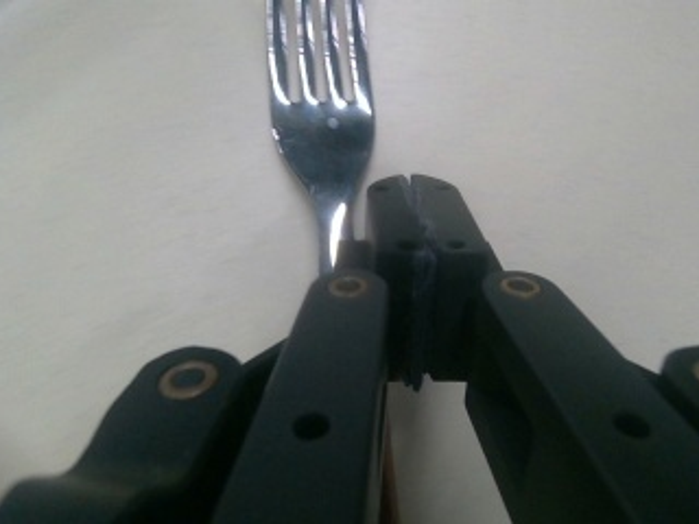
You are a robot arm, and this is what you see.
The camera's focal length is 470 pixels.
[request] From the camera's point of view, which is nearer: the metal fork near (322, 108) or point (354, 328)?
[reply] point (354, 328)
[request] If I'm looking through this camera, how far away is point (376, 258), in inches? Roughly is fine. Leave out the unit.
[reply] 3
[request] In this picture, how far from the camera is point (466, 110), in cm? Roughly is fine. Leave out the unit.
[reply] 12
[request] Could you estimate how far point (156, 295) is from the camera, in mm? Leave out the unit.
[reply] 106
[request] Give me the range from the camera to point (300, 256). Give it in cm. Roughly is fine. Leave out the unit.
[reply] 11
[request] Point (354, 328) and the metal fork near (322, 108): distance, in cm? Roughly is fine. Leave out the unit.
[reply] 7
